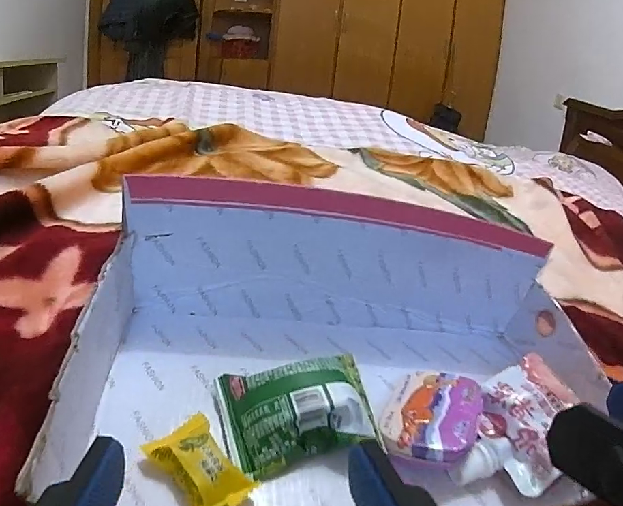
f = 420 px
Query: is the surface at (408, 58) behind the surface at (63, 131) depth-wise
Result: yes
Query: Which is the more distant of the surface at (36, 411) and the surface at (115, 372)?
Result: the surface at (115, 372)
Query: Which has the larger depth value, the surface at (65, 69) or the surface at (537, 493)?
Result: the surface at (65, 69)
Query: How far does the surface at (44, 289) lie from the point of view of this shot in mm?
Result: 241 mm
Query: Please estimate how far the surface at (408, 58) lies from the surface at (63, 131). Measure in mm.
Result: 2632 mm
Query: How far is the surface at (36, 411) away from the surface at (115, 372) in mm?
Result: 50 mm
